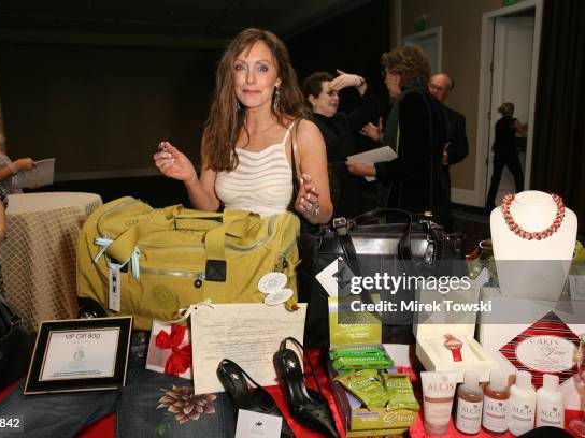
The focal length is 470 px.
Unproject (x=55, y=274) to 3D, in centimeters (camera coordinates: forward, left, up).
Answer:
(238, 122, -29)

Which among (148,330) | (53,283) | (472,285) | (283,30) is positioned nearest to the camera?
(472,285)

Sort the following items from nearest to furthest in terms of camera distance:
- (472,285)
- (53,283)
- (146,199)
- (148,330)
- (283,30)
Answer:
(472,285), (148,330), (53,283), (146,199), (283,30)

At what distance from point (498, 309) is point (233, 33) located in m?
11.3

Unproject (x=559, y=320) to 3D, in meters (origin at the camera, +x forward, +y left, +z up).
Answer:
(0.92, -0.51, -0.20)

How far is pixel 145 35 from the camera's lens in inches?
426

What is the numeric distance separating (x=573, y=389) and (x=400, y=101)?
5.06ft

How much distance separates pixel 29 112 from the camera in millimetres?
10441

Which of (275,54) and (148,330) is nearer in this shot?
(148,330)

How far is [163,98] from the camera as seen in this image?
11681 millimetres

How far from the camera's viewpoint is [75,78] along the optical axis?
10.8 meters

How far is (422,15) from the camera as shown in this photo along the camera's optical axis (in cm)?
644

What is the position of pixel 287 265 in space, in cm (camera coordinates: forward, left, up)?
(109, 1, -11)

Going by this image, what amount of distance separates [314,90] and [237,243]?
166 cm

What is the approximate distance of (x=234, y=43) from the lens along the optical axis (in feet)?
4.86

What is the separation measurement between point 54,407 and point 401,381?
0.69 m

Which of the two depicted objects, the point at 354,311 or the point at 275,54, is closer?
the point at 354,311

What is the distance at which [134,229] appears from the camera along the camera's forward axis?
1.15 meters

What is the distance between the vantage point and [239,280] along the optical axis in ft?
3.46

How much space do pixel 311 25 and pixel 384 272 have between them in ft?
28.8

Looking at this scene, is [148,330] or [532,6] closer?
[148,330]

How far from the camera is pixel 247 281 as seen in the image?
1054 millimetres

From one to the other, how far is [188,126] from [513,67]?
8500 mm
